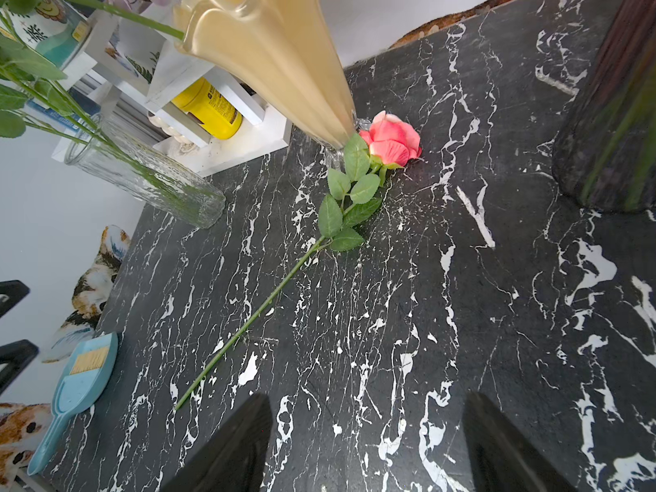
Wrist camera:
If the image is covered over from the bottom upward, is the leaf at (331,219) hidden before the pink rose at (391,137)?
yes
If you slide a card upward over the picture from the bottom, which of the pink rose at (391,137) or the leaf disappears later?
the pink rose
